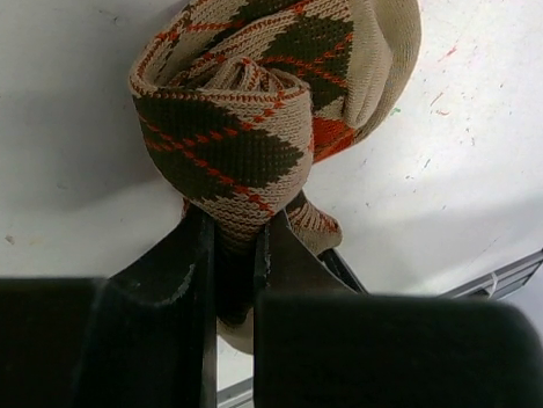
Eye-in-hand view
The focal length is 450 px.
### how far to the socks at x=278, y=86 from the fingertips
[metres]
0.046

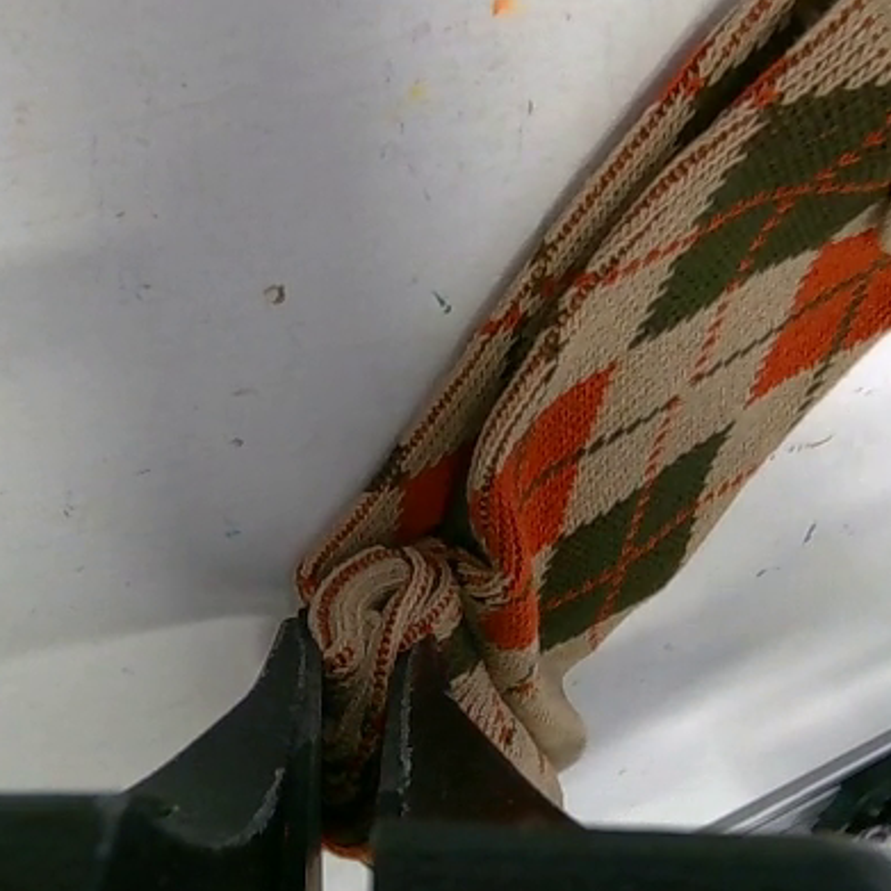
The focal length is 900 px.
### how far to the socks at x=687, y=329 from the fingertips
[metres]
0.072

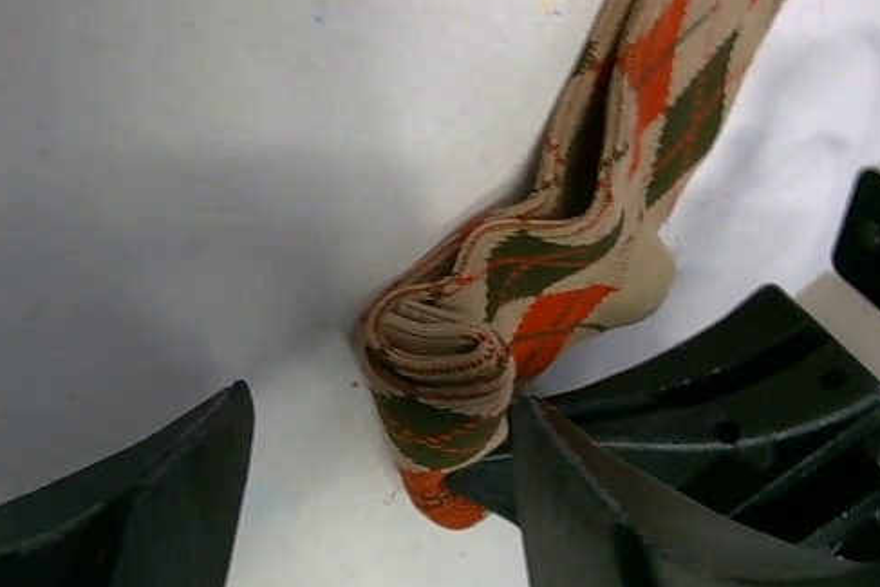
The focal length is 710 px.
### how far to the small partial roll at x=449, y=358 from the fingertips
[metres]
0.026

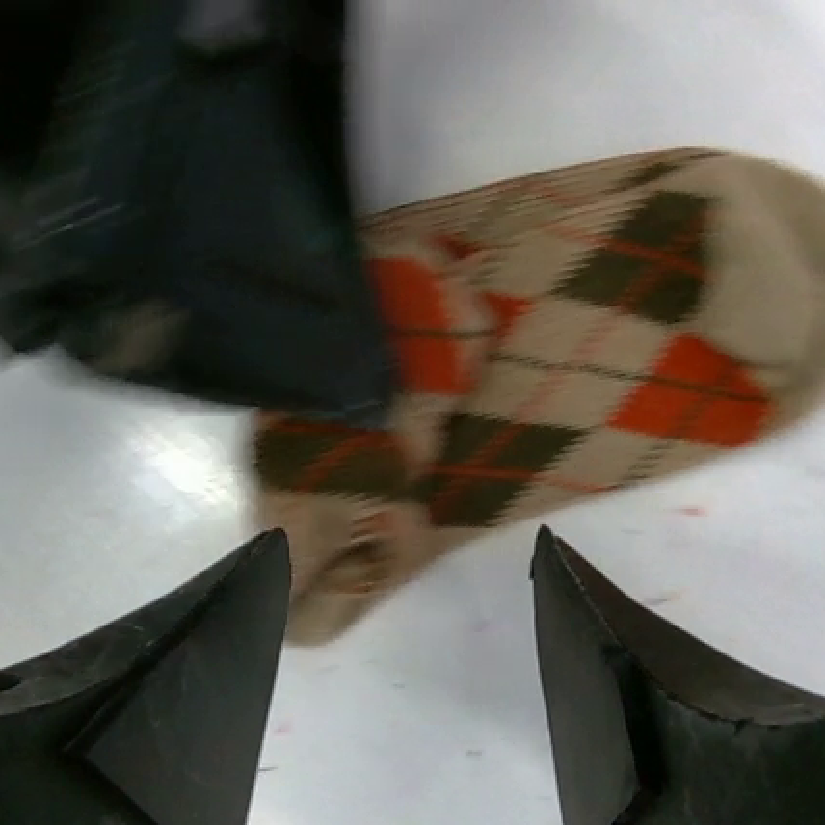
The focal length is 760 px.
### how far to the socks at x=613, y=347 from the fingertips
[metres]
0.084

